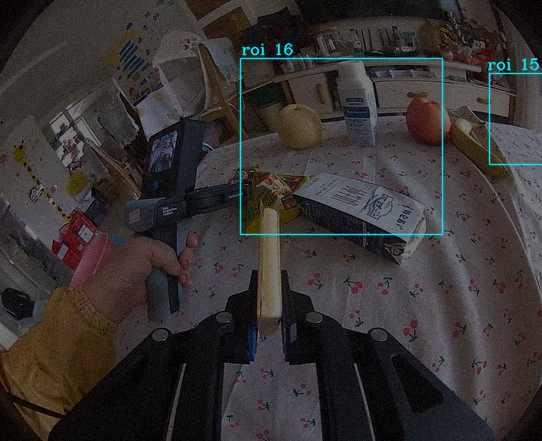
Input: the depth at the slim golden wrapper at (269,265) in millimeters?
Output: 92 millimetres
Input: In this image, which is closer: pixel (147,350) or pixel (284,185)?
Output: pixel (147,350)
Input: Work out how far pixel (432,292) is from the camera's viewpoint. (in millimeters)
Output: 129 millimetres
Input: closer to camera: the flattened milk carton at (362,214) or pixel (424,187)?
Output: the flattened milk carton at (362,214)
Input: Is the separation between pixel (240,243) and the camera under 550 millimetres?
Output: yep
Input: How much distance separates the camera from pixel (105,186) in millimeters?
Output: 2596 millimetres
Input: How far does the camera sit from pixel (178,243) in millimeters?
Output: 208 millimetres
